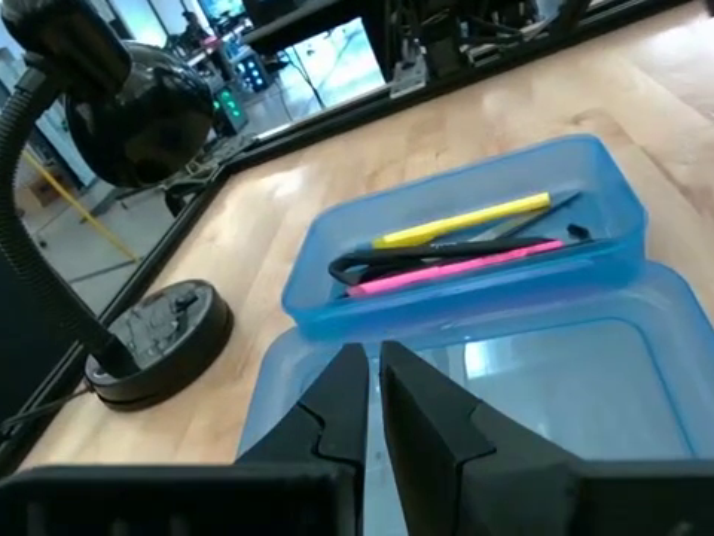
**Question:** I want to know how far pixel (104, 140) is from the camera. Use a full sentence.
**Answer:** From the lens, pixel (104, 140) is about 15.1 inches away.

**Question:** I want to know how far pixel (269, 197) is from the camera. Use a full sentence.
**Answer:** From the lens, pixel (269, 197) is about 24.6 inches away.

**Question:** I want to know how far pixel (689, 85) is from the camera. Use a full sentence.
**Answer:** From the lens, pixel (689, 85) is about 16.9 inches away.

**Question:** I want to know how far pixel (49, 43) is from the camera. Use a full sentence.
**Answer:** From the lens, pixel (49, 43) is about 12.1 inches away.

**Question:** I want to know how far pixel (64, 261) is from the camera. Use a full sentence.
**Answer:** From the lens, pixel (64, 261) is about 146.7 inches away.

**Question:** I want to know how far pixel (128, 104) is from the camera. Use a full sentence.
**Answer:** From the lens, pixel (128, 104) is about 14.6 inches away.

